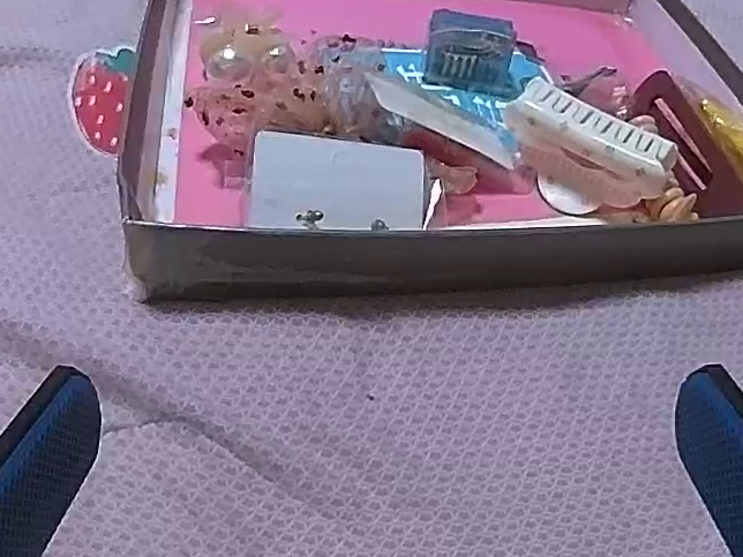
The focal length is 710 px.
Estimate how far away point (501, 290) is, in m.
0.266
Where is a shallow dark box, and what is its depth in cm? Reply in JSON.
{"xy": [466, 249], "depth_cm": 24.4}
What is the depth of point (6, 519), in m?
0.074
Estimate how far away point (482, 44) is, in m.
0.340
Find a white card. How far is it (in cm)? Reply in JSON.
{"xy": [336, 192], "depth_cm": 24.9}
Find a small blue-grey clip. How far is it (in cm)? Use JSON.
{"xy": [468, 47], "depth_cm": 34.2}
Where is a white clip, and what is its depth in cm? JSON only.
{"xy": [599, 132], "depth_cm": 28.7}
